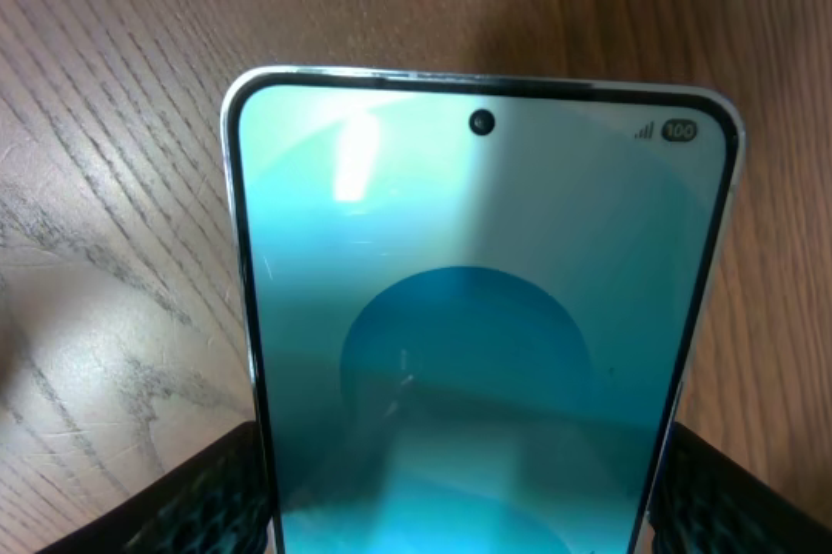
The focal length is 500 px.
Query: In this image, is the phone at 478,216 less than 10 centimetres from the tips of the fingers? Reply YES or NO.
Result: YES
